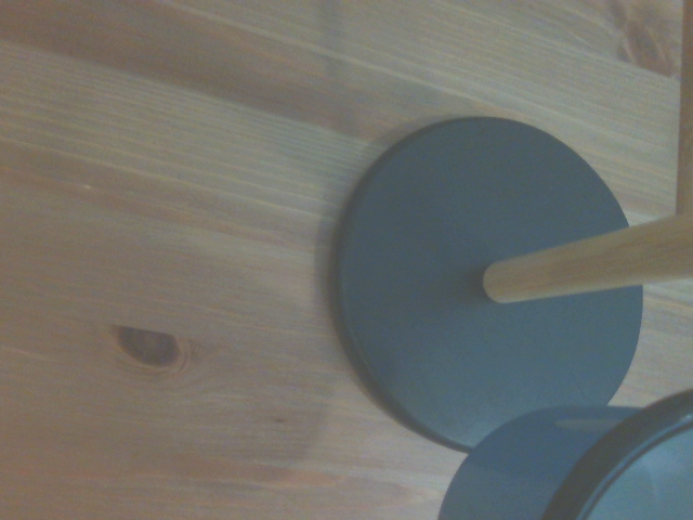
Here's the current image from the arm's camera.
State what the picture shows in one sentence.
The picture shows a wooden rod standing on a round grey base on a wooden surface, with part of a blue-grey rounded object in the corner.
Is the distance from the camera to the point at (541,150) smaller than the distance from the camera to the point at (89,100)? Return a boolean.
False
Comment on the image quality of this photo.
The photo looks soft and slightly hazy, with muted colours and low contrast.
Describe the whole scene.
A round, dark grey disc with a pale wooden rod rising from it sits on a wooden surface with visible grain and knots. Part of a smooth, blue-grey rounded object is cut off at the bottom right corner. Soft shadows fall across the wood.
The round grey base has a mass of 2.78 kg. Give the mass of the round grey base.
2.78 kg
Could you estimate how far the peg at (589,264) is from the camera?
~22.6 centimeters
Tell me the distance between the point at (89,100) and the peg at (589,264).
~20.8 centimeters
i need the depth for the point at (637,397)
~33.2 centimeters
